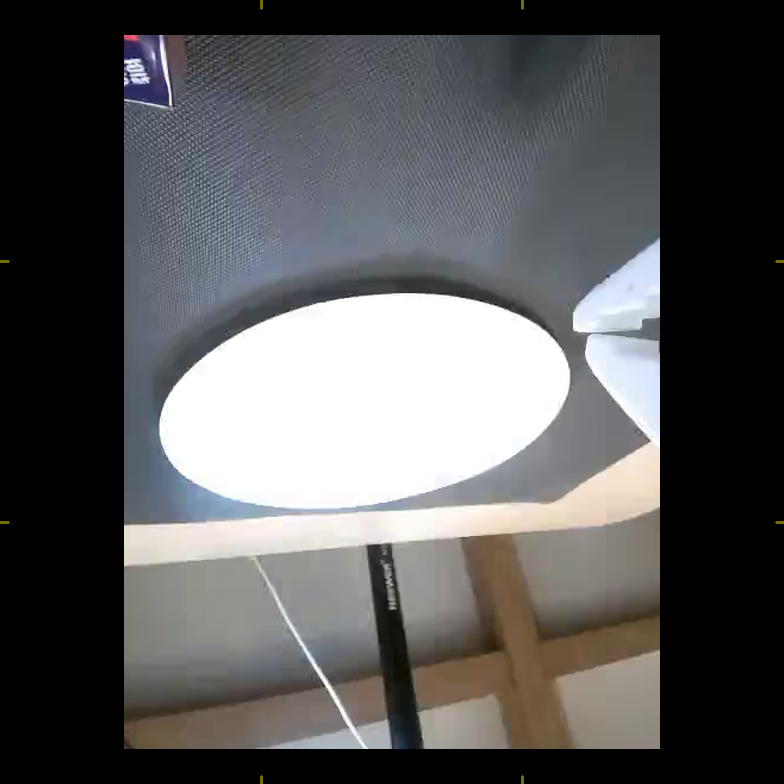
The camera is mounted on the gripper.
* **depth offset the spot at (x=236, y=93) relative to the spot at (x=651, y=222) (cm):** -4
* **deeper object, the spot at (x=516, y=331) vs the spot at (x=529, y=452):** spot at (x=529, y=452)
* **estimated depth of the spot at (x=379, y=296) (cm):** 14
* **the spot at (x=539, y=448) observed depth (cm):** 25
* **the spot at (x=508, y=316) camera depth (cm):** 16
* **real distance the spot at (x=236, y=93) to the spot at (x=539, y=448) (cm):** 22
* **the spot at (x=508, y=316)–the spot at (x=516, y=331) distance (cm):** 1
